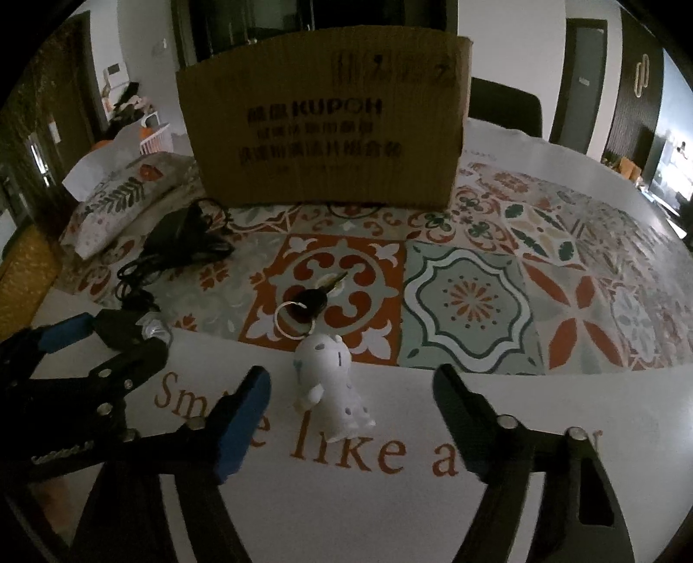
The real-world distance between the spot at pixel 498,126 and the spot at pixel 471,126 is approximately 10.0 cm.
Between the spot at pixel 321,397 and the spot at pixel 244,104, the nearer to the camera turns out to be the spot at pixel 321,397.
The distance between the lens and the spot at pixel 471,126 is 41.8 cm.
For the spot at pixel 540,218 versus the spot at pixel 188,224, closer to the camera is the spot at pixel 188,224.
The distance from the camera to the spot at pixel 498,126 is 44.1 cm.
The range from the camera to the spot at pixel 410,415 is 11.7 cm.
